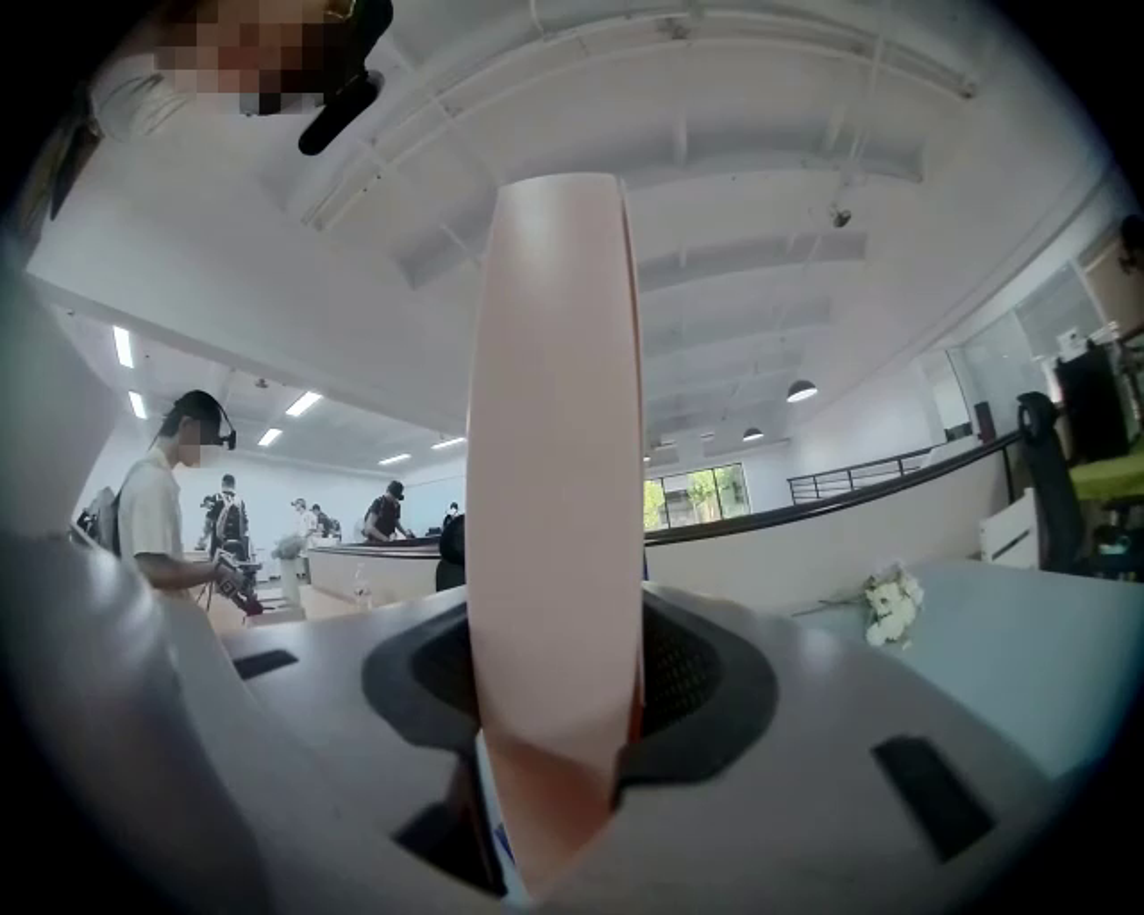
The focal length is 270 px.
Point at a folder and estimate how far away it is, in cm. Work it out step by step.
Location: (556, 449)
Edges: (467, 536), (642, 536)
Apparent size = 642 − 467 = 175 px
True size ≈ 4.6 cm
Depth = focal length × true size ÷ apparent size = 270 × 4.6 ÷ 175 = 7.1 cm
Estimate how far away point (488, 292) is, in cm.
7.3
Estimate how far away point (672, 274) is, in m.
2.789
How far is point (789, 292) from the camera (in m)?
2.786
